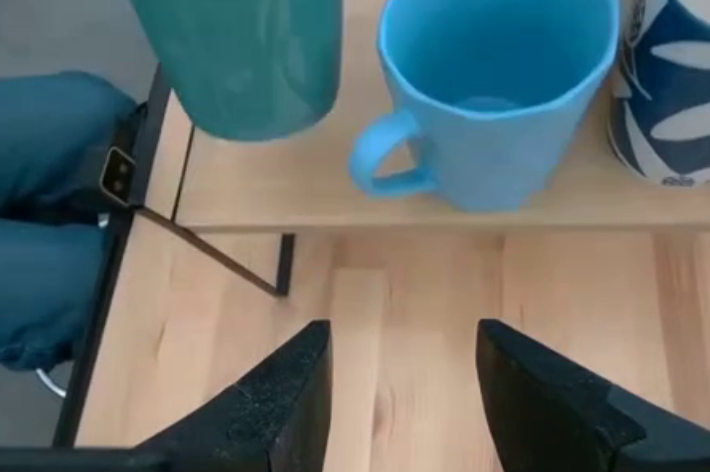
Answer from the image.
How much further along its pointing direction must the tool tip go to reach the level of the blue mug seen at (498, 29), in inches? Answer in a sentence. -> In the pointing direction, the distance still to close between the jaws and the blue mug seen at (498, 29) is 7.0 inches.
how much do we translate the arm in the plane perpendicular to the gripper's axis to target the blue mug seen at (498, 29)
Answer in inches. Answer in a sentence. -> Getting the TCP in line with the blue mug seen at (498, 29) takes 2.2 inches right and 2.7 inches up.
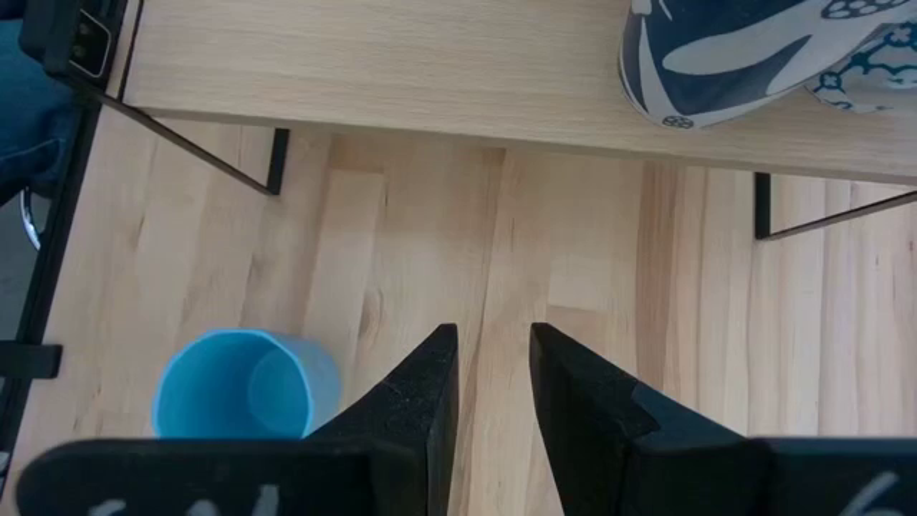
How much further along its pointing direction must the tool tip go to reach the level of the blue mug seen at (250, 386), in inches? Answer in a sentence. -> In the pointing direction, the distance still to close between the jaws and the blue mug seen at (250, 386) is 7.7 inches.
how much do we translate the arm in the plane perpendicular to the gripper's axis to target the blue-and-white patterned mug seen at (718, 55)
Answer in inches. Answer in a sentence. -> Getting the TCP in line with the blue-and-white patterned mug seen at (718, 55) takes 3.3 inches right and 2.6 inches up.
